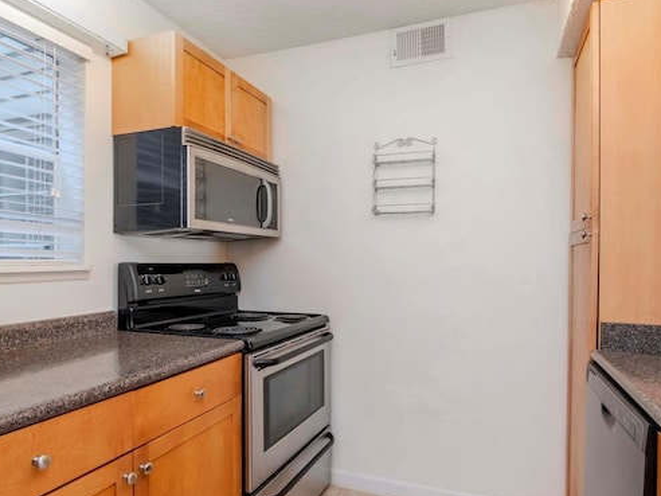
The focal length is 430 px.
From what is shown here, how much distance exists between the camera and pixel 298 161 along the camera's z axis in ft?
8.23

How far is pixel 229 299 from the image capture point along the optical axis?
99.2 inches

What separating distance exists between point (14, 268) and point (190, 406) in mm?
801

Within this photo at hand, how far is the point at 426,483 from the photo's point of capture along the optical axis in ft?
7.18

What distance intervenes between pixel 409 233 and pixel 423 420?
3.23 feet

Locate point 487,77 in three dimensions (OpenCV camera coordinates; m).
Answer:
(0.79, -0.86, 2.16)

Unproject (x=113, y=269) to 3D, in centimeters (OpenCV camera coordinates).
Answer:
(-98, 10, 192)

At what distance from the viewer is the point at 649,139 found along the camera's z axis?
4.79ft

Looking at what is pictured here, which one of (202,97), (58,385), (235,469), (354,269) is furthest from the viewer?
(354,269)

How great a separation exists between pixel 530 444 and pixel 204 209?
6.22 ft

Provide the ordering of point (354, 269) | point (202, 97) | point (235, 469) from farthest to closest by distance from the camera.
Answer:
point (354, 269), point (202, 97), point (235, 469)

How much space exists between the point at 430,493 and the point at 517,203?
154 centimetres

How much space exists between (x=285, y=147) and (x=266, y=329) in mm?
1156

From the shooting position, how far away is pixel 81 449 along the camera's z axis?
1011 mm

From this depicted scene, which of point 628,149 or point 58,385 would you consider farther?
point 628,149

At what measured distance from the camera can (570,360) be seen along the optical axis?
1949mm

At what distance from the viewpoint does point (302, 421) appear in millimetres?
2041

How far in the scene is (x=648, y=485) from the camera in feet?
3.25

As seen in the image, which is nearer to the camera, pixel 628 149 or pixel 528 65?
pixel 628 149

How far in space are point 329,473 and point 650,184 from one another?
2040 millimetres

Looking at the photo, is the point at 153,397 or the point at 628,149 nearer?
the point at 153,397

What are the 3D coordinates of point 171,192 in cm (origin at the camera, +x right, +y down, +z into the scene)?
(-68, -23, 182)

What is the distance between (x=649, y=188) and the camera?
1454 millimetres
